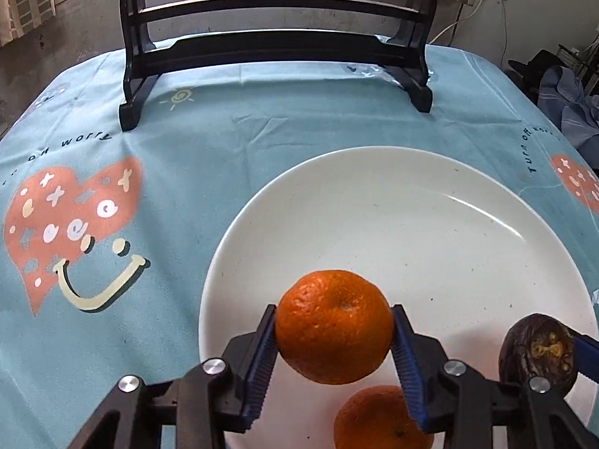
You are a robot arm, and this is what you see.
Q1. The white oval plate at pixel x=452, y=248 stays where it is. Does the mandarin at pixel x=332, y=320 need to move up or down in the image to get there?
A1. Up.

Q2. Horizontal direction for moving the mandarin to the white oval plate at pixel x=452, y=248? (left/right)
A2. Right.

Q3. In the displayed image, does the white oval plate at pixel x=452, y=248 lie down or up relative to the dark stand at pixel x=401, y=55?
A3. Down.

